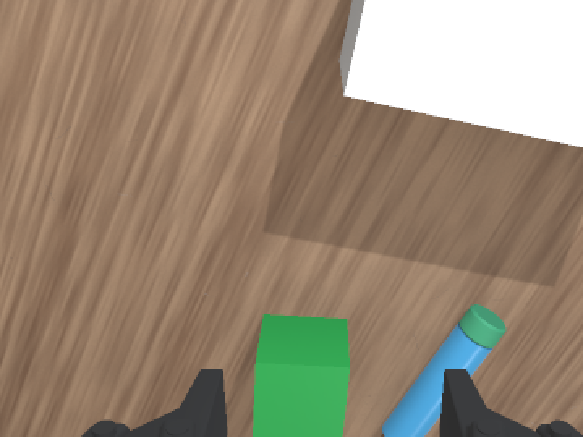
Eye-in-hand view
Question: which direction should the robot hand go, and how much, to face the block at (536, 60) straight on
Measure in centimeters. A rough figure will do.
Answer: Go 6cm to the right and 8cm up.

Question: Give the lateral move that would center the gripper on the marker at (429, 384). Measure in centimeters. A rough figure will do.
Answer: I'd say 4cm to the right.

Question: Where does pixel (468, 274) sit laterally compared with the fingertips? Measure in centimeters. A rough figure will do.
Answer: Approximately 6cm to the right.

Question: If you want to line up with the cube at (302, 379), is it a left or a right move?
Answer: I'd say left.

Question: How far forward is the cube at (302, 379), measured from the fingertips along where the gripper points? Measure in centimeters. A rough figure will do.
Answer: 8cm ahead.

